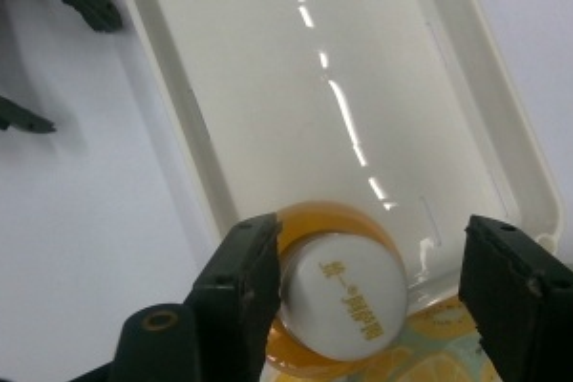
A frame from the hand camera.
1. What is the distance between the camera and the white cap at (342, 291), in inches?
Approx. 4.1in
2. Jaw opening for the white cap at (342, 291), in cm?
Approx. 3.2cm
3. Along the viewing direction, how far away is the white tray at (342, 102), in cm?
Approx. 27.7cm
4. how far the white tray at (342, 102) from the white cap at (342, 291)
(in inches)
Approx. 7.9in
